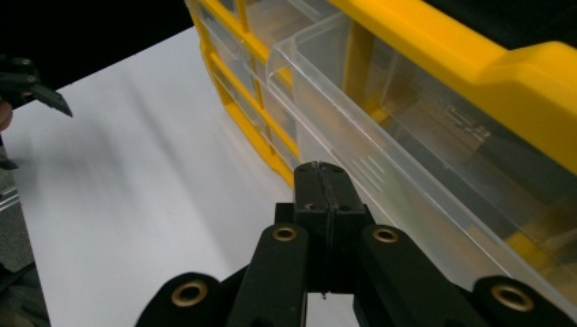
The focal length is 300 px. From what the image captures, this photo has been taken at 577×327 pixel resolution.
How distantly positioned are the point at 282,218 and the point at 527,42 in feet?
0.295

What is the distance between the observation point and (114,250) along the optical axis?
1.265 feet

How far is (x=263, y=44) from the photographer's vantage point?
232 millimetres

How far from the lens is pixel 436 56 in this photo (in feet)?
0.299

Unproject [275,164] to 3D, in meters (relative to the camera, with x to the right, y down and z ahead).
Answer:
(-0.017, 0.001, 0.401)

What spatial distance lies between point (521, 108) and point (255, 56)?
201mm

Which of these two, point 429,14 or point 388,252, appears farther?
point 429,14

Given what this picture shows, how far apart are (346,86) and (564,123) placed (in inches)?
4.00

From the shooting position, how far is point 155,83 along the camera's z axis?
53.2 cm

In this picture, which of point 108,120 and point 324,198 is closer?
point 324,198

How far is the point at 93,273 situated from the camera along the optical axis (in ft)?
1.223

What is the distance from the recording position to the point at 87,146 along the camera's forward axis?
474 millimetres

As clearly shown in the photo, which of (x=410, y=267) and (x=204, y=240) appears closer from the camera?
(x=410, y=267)

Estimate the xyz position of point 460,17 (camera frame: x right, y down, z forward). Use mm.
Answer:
(56, -47, 95)

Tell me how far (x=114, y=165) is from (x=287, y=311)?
48.1 centimetres

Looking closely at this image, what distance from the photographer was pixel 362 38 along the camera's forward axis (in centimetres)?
13.7

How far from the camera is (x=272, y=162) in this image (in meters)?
0.403

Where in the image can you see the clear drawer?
[407,164]
